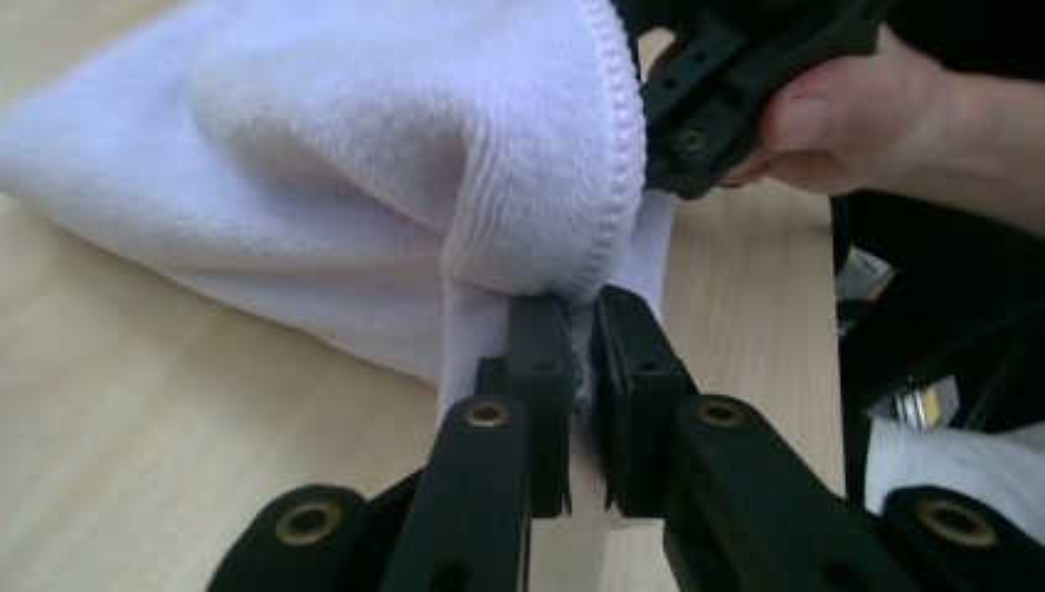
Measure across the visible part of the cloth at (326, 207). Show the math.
Real span: about 17.9 cm
Edges: (40, 207), (674, 207)
Span in pixels = 674 - 40 = 634 px
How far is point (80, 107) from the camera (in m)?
0.153
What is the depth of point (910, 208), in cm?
40.1
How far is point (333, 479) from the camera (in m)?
0.148
